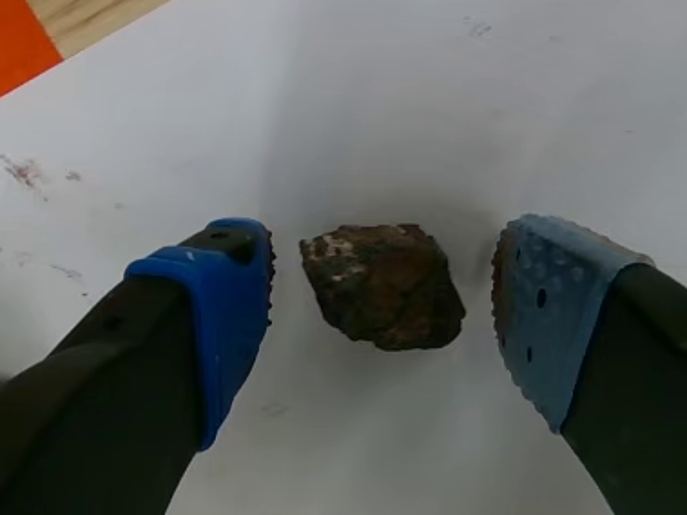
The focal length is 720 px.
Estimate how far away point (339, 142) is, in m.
0.115
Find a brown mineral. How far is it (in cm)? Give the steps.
Location: (381, 285)
Endpoints: (321, 310), (448, 267)
Size in pixels = sqrt((448 - 321)^2 + (310 - 267)^2) = 134 px
Physical size ≈ 2.2 cm
Distance from the camera = focal length * physical size / size in pixels = 720 * 2.2 / 134 = 11.8 cm
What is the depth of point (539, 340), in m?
0.120
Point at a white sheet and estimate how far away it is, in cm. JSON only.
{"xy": [608, 22], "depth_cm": 10.5}
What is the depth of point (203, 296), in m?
0.108
